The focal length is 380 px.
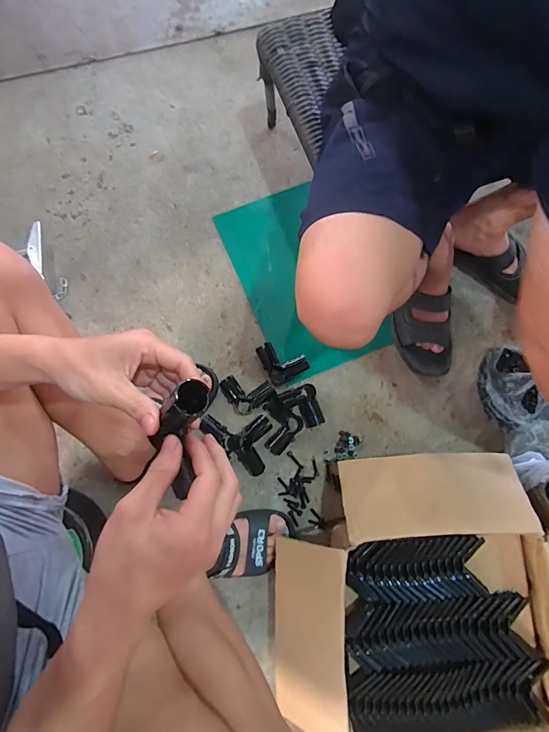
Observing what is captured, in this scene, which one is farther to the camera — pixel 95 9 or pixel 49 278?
pixel 95 9

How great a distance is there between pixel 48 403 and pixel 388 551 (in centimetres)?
53.1

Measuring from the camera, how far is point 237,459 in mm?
739

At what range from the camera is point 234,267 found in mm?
802

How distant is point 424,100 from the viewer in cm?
46.7

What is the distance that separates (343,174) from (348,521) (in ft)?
1.608

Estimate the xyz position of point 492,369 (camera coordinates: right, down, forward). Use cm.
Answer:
(41.7, 0.6, 72.6)

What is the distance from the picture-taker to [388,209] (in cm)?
41.2

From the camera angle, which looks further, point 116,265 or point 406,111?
point 116,265

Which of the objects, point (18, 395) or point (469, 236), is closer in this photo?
point (18, 395)

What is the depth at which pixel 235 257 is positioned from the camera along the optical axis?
2.632 feet

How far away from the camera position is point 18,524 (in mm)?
471

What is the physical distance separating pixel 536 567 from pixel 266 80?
1.011 meters

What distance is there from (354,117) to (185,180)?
1.586 feet

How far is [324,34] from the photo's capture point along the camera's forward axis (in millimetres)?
682

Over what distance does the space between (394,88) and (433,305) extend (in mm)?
374

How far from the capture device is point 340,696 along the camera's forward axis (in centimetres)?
54.1

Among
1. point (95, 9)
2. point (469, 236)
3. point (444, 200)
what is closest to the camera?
point (444, 200)

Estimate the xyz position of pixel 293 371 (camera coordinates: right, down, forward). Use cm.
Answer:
(3.7, 1.0, 73.3)

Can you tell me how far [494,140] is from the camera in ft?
1.517

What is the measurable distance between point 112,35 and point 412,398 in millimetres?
1076

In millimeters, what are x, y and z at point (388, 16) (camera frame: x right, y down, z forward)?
(134, -410, 445)

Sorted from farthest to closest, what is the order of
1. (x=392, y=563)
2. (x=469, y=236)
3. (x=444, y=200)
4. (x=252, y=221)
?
(x=252, y=221), (x=469, y=236), (x=392, y=563), (x=444, y=200)
